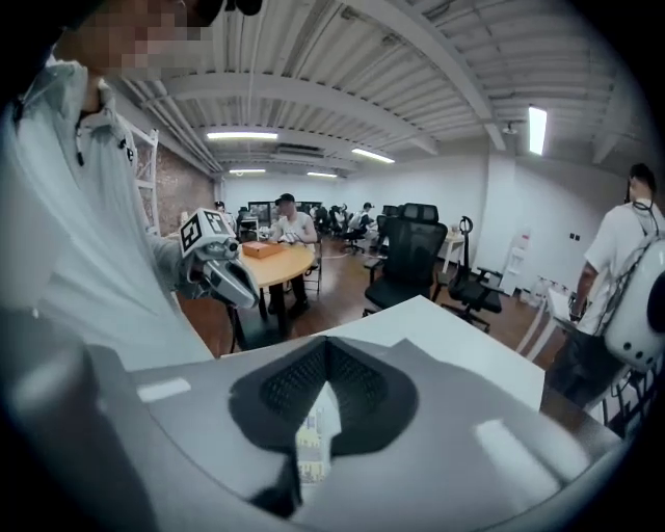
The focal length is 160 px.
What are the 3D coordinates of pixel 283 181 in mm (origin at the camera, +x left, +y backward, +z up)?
(1993, -5902, 3321)

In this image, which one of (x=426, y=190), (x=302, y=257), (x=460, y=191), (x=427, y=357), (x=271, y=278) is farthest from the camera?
(x=426, y=190)

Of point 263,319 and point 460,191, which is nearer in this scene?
point 263,319

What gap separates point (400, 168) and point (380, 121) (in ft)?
7.893

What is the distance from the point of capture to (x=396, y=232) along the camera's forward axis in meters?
1.422

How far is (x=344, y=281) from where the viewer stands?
264.7 cm

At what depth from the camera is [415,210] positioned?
51.68 inches

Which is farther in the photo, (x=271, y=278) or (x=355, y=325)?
(x=271, y=278)

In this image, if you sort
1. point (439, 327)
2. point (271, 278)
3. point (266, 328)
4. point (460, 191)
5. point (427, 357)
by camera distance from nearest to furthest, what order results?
point (427, 357), point (439, 327), point (271, 278), point (266, 328), point (460, 191)

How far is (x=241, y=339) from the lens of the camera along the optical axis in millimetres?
1248

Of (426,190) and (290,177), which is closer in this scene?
(426,190)

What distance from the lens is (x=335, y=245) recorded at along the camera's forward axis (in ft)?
16.442

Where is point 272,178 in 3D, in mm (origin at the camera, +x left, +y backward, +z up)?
(2397, -5741, 3415)

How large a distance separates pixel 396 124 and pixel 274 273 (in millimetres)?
3672

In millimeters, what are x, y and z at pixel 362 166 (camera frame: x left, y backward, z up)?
(-1291, -5942, 4000)

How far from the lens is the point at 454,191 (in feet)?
9.950

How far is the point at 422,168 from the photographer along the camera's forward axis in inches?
146.38

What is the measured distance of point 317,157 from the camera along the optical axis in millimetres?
4338

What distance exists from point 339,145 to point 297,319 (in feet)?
14.406

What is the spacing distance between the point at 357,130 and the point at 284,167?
3.620 m

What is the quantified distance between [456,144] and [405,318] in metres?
4.656

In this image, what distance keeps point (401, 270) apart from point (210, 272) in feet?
4.794

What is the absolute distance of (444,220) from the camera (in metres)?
3.405
